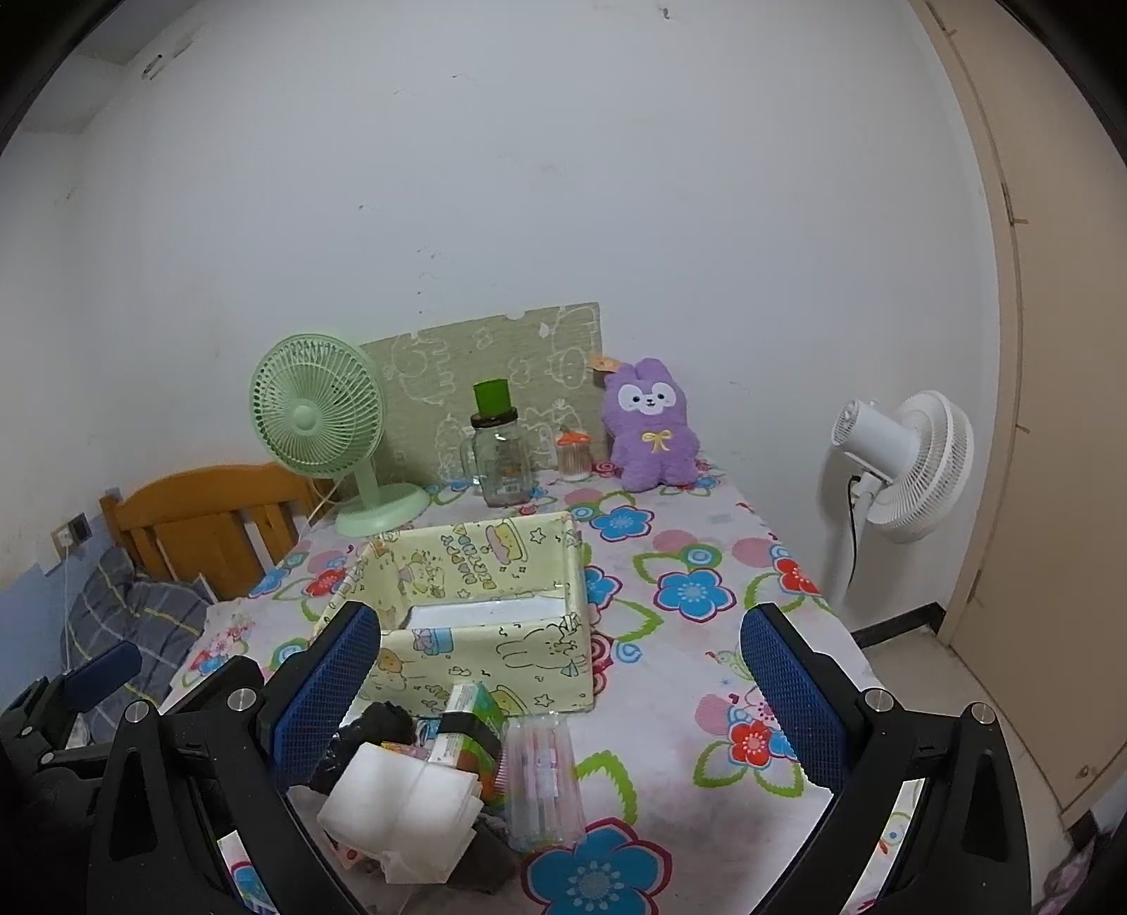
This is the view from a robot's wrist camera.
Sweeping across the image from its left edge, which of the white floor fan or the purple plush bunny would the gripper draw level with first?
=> the purple plush bunny
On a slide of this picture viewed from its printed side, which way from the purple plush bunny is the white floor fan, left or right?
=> right
